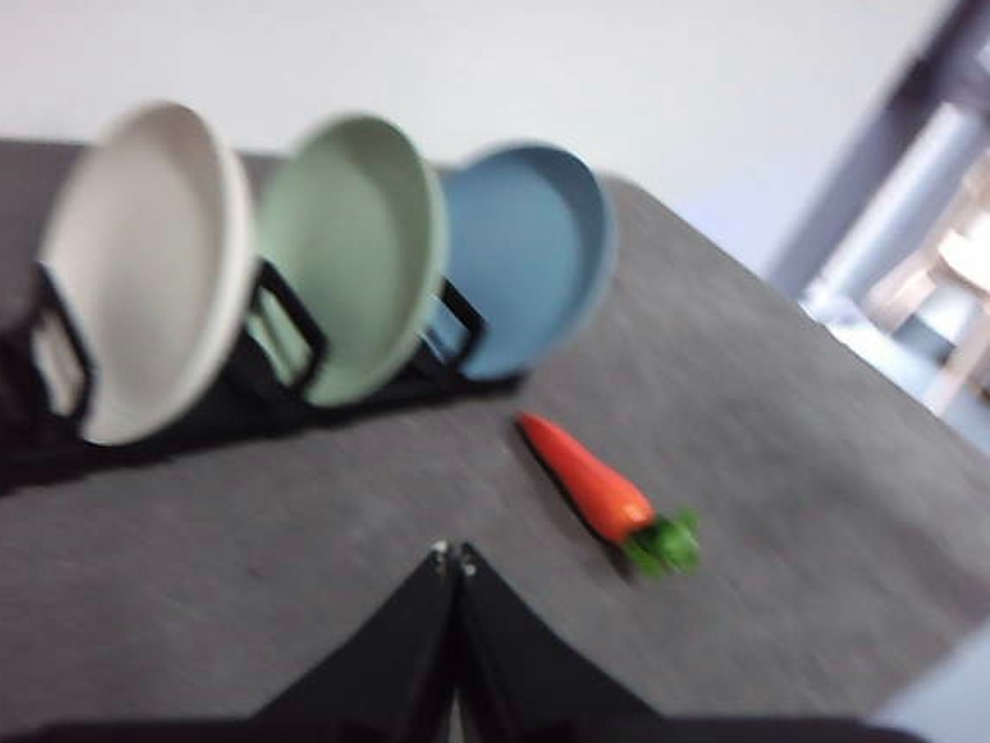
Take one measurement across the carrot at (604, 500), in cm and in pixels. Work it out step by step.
True size: about 14.5 cm
Opposite edges: (537, 457), (698, 562)
Size in pixels = sqrt((698 - 537)^2 + (562 - 457)^2) = 192 px
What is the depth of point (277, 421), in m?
0.528
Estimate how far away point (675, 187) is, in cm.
141.2
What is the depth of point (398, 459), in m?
0.562
